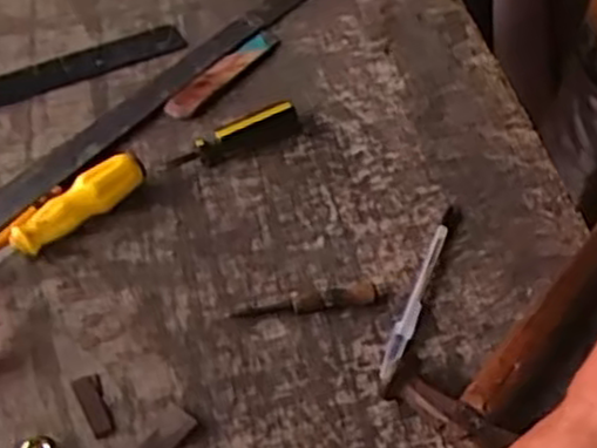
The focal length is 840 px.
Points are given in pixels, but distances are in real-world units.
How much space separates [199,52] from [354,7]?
15.6cm

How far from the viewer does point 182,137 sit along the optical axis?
0.686 m

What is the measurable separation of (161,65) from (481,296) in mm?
360

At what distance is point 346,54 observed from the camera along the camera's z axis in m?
0.754

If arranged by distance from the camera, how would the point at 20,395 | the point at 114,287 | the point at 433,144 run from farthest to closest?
the point at 433,144
the point at 114,287
the point at 20,395

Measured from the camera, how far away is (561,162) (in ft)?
5.464

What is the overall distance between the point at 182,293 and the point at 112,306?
1.82 inches

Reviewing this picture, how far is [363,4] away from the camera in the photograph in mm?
806

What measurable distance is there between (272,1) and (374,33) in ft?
0.352

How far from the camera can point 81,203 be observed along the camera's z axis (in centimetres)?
60.8

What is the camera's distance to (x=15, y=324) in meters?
0.559

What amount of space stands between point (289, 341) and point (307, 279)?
5.3cm

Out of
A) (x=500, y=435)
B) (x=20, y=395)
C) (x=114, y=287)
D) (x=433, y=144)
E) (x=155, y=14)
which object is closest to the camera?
(x=500, y=435)

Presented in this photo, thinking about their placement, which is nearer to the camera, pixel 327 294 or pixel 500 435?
pixel 500 435

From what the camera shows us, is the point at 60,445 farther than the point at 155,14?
No

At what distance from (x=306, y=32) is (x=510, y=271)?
12.73 inches

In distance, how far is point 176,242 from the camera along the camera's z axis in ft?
1.998

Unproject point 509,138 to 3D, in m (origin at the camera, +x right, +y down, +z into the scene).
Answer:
(0.169, -0.068, 0.663)

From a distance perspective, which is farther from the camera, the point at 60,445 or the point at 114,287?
the point at 114,287

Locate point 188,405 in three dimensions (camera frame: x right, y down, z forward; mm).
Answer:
(-66, 109, 511)

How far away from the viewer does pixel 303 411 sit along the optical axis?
19.88 inches

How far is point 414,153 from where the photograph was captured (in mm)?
657

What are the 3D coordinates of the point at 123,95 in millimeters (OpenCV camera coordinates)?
(-144, -106, 720)
